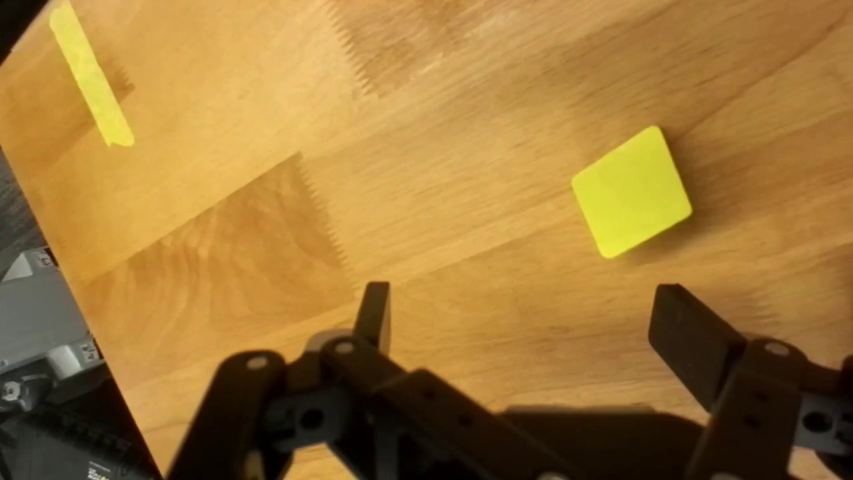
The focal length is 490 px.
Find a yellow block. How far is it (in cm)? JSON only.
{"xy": [632, 193], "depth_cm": 14.7}
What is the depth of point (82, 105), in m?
0.296
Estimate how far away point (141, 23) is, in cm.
26.1
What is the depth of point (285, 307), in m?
0.262
